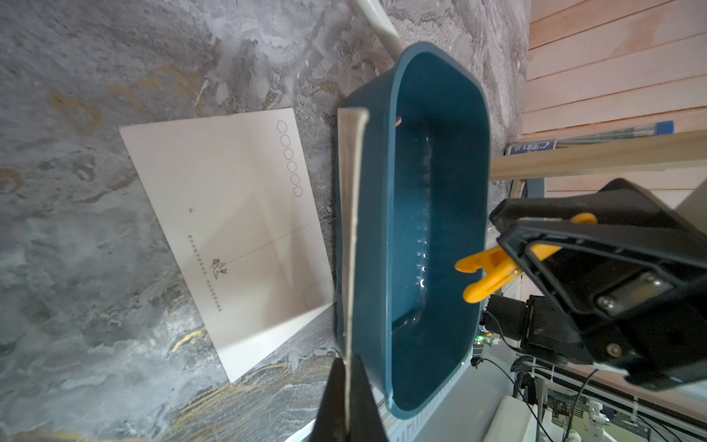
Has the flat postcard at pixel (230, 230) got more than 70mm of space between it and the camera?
Yes.
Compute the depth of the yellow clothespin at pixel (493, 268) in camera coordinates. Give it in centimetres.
16.0cm.
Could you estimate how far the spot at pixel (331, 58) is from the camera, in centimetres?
18.5cm.
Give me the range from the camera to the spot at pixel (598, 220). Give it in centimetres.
14.9cm.
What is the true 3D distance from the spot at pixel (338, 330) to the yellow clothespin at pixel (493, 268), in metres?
0.124m.
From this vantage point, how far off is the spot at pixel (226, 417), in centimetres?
15.4cm.
